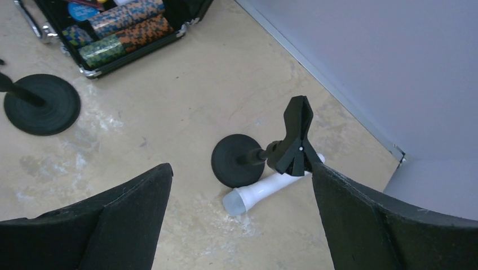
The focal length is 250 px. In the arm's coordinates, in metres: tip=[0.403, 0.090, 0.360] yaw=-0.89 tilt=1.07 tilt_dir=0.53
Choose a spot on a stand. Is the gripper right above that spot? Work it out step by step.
Stand: pixel (42, 102)
Where the gripper would land: (196, 192)
Offset right in the image ≈ -0.265 m
Offset up in the image ≈ 0.145 m
Image right, in the arm's axes = (cos(yaw), sin(yaw)) = (cos(-0.89), sin(-0.89)) = (0.629, -0.777)
Image up, in the arm's axes = (-sin(yaw), cos(yaw)) = (0.777, 0.629)
Move = offset right × image right + offset up × image up = -0.265 × (0.629, -0.777) + 0.145 × (0.777, 0.629) = (-0.054, 0.297) m
Target = tip + move = (0.403, 0.090) + (-0.054, 0.297) = (0.349, 0.387) m
Length of the move = √((-0.054)² + 0.297²) = 0.302 m
Lined up (within 0.02 m)? 0.302 ≥ 0.02, so no
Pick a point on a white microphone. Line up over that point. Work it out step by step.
White microphone: pixel (241, 199)
Where the gripper would land: (196, 192)
Offset right in the image ≈ 0.078 m
Offset up in the image ≈ -0.014 m
Image right, in the arm's axes = (cos(yaw), sin(yaw)) = (cos(-0.89), sin(-0.89)) = (0.629, -0.777)
Image up, in the arm's axes = (-sin(yaw), cos(yaw)) = (0.777, 0.629)
Move = offset right × image right + offset up × image up = 0.078 × (0.629, -0.777) + (-0.014) × (0.777, 0.629) = (0.038, -0.069) m
Target = tip + move = (0.403, 0.090) + (0.038, -0.069) = (0.441, 0.021) m
Length of the move = √(0.038² + (-0.069)²) = 0.079 m
Lined up to begin with (within 0.02 m)? 0.079 ≥ 0.02, so no
